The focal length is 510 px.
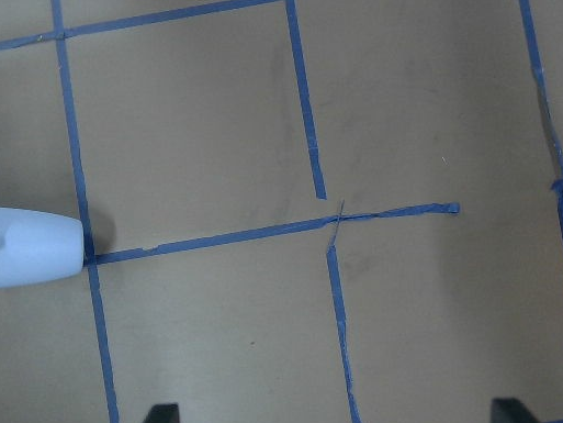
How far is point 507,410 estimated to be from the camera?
13.3cm

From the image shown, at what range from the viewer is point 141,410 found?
0.518m

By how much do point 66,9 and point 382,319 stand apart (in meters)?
0.459

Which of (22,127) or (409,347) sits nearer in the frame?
(409,347)

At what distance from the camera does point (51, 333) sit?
1.730ft

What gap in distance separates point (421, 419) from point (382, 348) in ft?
0.264

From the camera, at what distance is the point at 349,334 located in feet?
1.676

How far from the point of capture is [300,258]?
518 millimetres

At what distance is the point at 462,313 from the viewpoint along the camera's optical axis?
0.506 m

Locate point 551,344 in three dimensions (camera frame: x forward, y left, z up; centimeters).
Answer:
(50.0, -27.1, -13.3)

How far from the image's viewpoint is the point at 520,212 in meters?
0.509

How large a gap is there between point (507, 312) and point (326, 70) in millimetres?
306

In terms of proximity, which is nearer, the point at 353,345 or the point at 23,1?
the point at 353,345

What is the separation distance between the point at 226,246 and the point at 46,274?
17.1 cm

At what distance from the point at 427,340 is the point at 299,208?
18.6 cm

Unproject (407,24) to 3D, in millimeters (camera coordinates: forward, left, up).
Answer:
(525, -129, 191)

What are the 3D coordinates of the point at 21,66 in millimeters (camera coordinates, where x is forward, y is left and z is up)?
(543, 272, 151)

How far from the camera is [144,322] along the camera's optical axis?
0.523m

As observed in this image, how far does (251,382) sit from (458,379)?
208 millimetres

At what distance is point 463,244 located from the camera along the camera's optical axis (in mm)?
510
